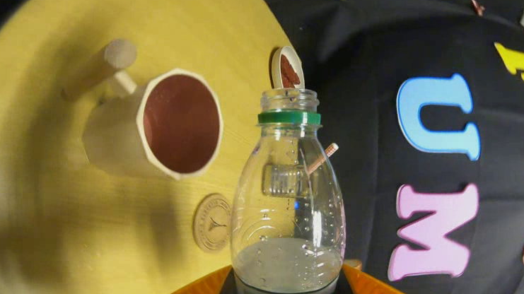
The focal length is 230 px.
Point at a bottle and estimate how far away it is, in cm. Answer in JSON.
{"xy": [287, 225], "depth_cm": 9.8}
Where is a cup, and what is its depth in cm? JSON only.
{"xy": [152, 133], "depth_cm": 19.2}
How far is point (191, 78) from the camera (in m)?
0.14
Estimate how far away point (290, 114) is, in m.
0.10
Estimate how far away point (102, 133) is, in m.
0.12
